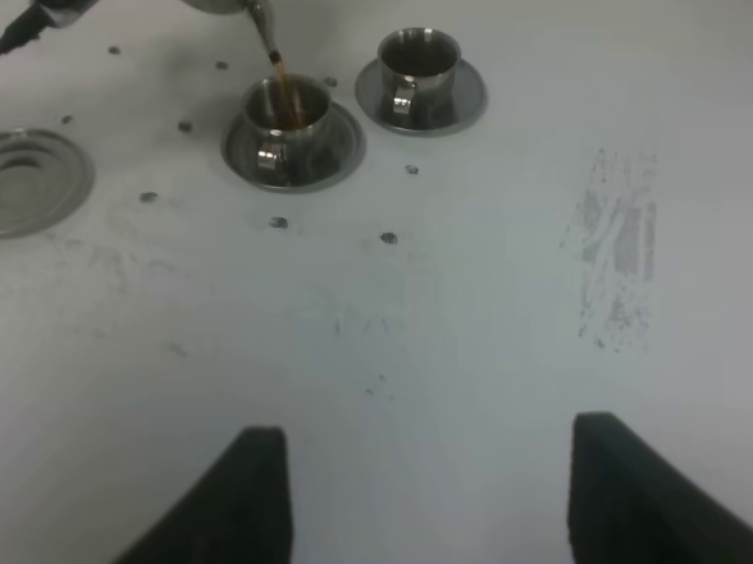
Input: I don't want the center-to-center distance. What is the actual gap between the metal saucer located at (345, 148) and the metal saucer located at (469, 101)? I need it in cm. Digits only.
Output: 1.3
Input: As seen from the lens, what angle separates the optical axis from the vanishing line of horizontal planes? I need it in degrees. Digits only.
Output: 51
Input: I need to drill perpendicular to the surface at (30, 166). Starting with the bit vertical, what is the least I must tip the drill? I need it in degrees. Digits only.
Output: 8
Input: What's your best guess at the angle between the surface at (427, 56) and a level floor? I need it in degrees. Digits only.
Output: 40
